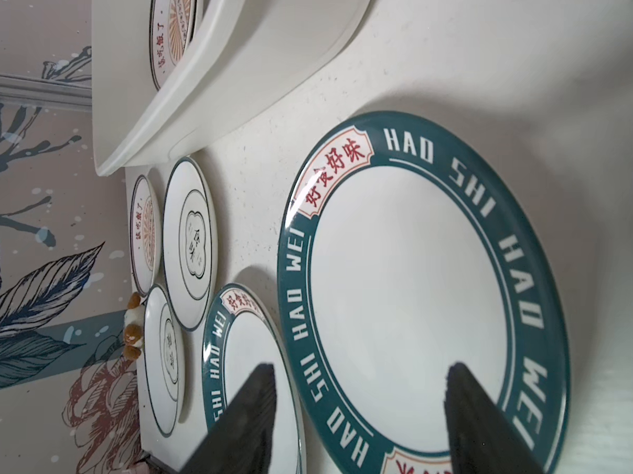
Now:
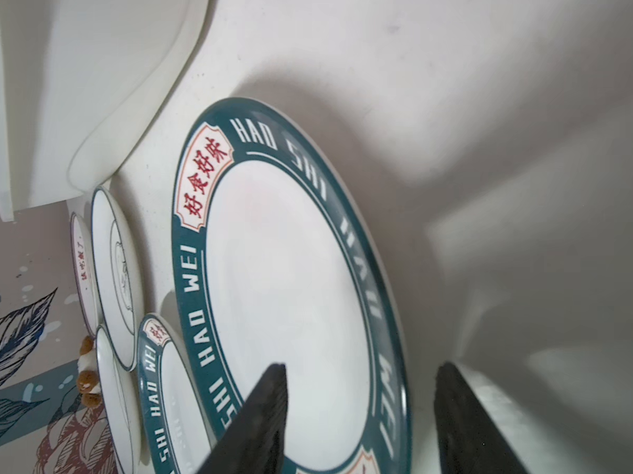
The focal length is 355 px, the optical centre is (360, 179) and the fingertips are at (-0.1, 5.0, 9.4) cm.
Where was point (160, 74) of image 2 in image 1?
[299, 75]
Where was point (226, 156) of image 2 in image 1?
[362, 158]
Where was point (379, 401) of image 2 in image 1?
[515, 398]
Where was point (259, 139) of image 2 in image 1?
[412, 151]
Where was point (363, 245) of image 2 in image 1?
[537, 263]
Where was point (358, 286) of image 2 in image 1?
[508, 296]
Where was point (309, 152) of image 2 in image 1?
[482, 172]
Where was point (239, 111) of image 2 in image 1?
[400, 123]
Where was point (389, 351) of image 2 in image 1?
[546, 357]
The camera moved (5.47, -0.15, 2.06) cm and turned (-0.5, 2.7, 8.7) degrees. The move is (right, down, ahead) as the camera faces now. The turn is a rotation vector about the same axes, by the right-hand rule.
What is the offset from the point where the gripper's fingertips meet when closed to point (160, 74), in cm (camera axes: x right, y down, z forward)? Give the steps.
In image 1: (299, 75)
Lens distortion: small
Corrected for the turn = (299, 75) rotated by (0.5, -2.7, -8.7) degrees = (266, 82)
Parallax in x = 266 - 160 = 106 px
Pixels from centre = 266 - 360 = -94 px
Depth = (focal length · move right - pixels from centre · move ahead) / parallax = (355 · 5.47 - (-94) · 2.06) / 106 = (1941.85 - (-193.64)) / 106 = 2135.49 / 106 = 20.1 cm
Right of the camera ≈ -11.4 cm
Down from the camera ≈ -5.6 cm
From the fingertips = (right, down, depth) - fingertips = (-11.4, -5.6, 20.1) - (-0.1, 5.0, 9.4) = (-11.3, -10.6, 10.7) cm
Would the fingertips close on that exact spot? no
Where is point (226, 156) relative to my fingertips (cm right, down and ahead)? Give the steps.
In image 1: (362, 158)
Lens distortion: small
Corrected for the turn = (362, 158) rotated by (0.5, -2.7, -8.7) degrees = (342, 156)
Parallax in x = 342 - 226 = 116 px
Pixels from centre = 342 - 360 = -18 px
Depth = (focal length · move right - pixels from centre · move ahead) / parallax = (355 · 5.47 - (-18) · 2.06) / 116 = (1941.85 - (-37.08)) / 116 = 1978.93 / 116 = 17.1 cm
Right of the camera = (x - centre x) · depth / focal length = (226 - 360) · 17.1 / 355 = -6.5 cm
Down from the camera = (y - centre y) · depth / focal length = (156 - 179) · 17.1 / 355 = -1.1 cm
From the fingertips = (right, down, depth) - fingertips = (-6.5, -1.1, 17.1) - (-0.1, 5.0, 9.4) = (-6.4, -6.1, 7.7) cm
Would the fingertips close on that exact spot? no
